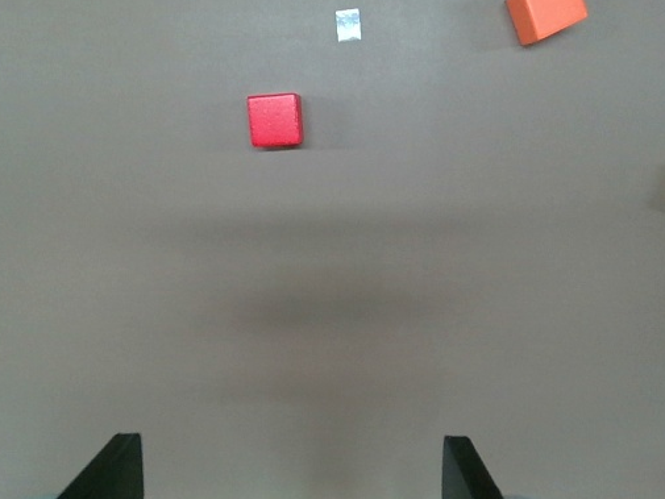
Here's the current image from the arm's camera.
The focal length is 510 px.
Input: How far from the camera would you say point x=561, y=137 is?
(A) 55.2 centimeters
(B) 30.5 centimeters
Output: A
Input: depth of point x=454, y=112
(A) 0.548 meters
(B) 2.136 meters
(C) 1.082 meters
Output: A
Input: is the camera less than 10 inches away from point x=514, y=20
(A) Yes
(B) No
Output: B
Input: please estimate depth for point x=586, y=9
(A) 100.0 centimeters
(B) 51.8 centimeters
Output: B
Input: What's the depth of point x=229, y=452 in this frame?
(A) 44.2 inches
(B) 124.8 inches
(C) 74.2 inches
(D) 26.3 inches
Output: D
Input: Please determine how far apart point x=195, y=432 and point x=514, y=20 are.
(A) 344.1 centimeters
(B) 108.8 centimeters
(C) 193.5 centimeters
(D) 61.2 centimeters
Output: D
